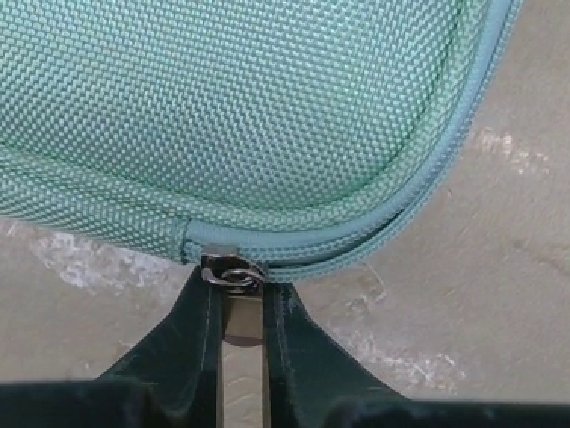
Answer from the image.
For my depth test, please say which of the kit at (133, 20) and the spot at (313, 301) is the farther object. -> The spot at (313, 301), it's more distant.
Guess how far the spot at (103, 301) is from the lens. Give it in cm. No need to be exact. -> Roughly 21cm from the viewpoint.
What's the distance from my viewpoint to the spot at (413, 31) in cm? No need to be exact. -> The spot at (413, 31) sits about 11cm away.
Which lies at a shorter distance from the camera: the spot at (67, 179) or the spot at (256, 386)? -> I'd say the spot at (67, 179).
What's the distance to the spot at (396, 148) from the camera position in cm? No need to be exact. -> It's roughly 12cm from the lens.
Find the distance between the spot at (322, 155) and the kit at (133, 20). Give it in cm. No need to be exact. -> 5cm or so.
